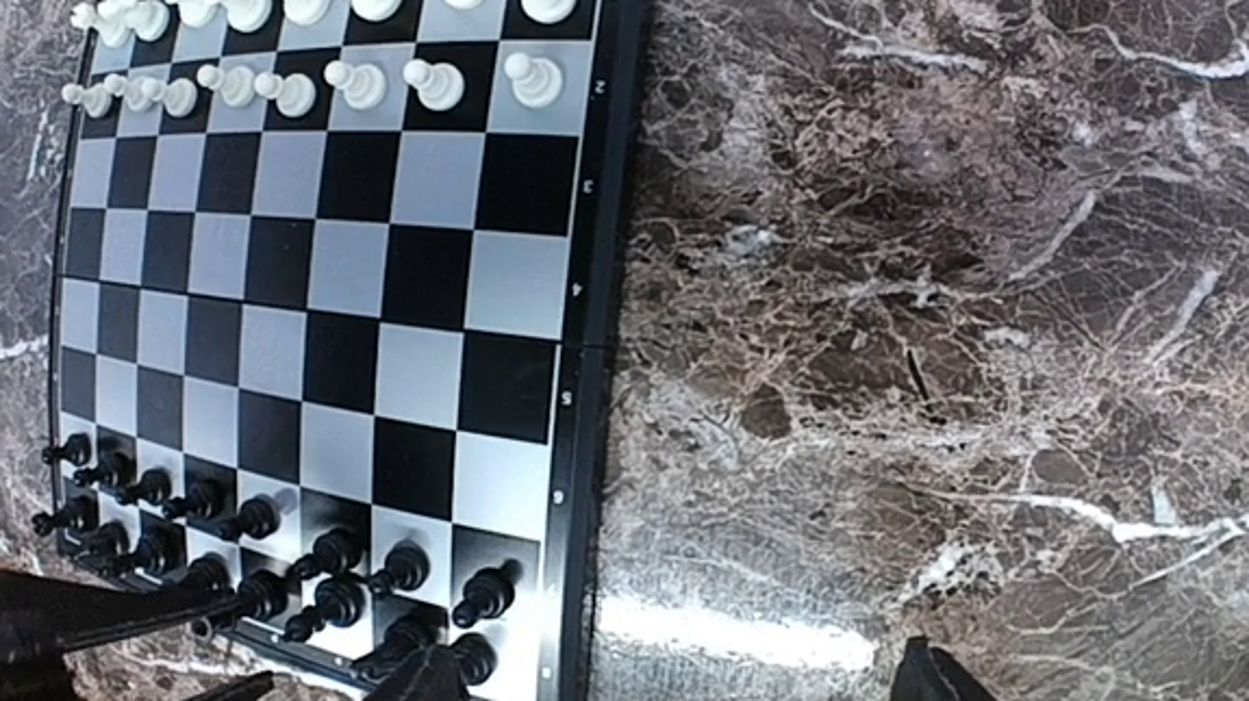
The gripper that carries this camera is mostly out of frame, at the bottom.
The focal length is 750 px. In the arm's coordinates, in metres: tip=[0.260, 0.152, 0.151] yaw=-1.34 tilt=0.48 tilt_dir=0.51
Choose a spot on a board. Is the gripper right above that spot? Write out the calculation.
Board: pixel (339, 313)
Going straight down, the gripper lands at: (740, 482)
Error right in the picture: about -0.135 m
Error up in the picture: about 0.054 m
Picture right, in the arm's axes = (cos(yaw), sin(yaw)) = (cos(-1.34), sin(-1.34)) = (0.229, -0.973)
Picture up, in the arm's axes = (-sin(yaw), cos(yaw)) = (0.973, 0.229)
Move = error right * picture right + error up * picture up = -0.135 * (0.229, -0.973) + 0.054 * (0.973, 0.229) = (0.022, 0.144) m
New position = tip + move = (0.260, 0.152) + (0.022, 0.144) = (0.282, 0.296) m
Length of the move = sqrt(0.022^2 + 0.144^2) = 0.146 m
Lined up (within 0.02 m)? 0.146 >= 0.02, so no
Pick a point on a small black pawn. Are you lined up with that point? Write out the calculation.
Small black pawn: pixel (402, 571)
Going straight down, the gripper lands at: (740, 482)
Error right in the picture: about -0.110 m
Error up in the picture: about -0.032 m
Picture right, in the arm's axes = (cos(yaw), sin(yaw)) = (cos(-1.34), sin(-1.34)) = (0.229, -0.973)
Picture up, in the arm's axes = (-sin(yaw), cos(yaw)) = (0.973, 0.229)
Move = error right * picture right + error up * picture up = -0.110 * (0.229, -0.973) + (-0.032) * (0.973, 0.229) = (-0.056, 0.100) m
New position = tip + move = (0.260, 0.152) + (-0.056, 0.100) = (0.204, 0.252) m
Length of the move = sqrt((-0.056)^2 + 0.100^2) = 0.115 m
Lined up (within 0.02 m)? 0.115 >= 0.02, so no
